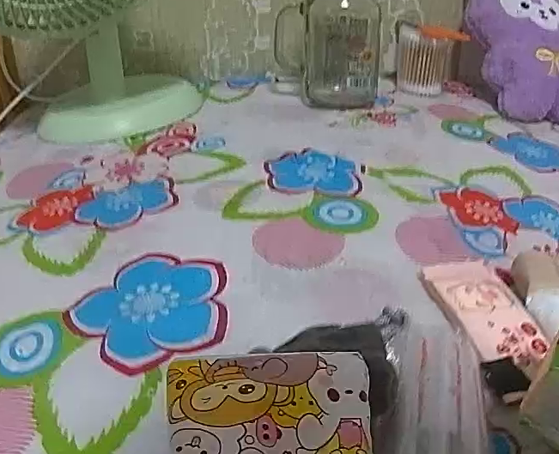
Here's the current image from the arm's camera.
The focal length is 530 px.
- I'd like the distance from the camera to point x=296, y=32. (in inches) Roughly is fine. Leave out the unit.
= 24
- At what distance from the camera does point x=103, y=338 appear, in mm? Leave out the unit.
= 241
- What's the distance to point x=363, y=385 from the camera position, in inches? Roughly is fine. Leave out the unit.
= 5
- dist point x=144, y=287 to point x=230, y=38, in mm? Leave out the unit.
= 433
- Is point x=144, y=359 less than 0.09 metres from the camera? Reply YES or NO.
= NO
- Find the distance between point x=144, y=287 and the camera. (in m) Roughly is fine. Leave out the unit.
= 0.28
